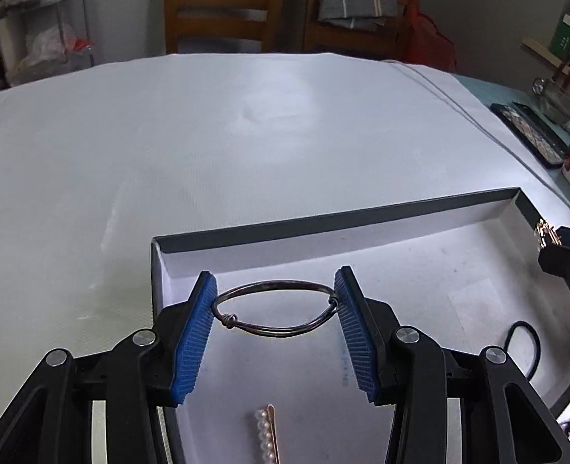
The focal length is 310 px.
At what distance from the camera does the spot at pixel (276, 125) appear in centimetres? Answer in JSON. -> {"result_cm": 28.6}
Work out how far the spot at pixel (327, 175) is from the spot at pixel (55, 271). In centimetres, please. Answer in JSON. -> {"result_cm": 21.9}
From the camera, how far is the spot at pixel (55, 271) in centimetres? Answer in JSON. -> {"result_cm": 16.2}
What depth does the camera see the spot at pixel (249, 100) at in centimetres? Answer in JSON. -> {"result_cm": 30.8}
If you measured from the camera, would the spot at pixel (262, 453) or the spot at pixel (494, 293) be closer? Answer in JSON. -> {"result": "spot at pixel (262, 453)"}
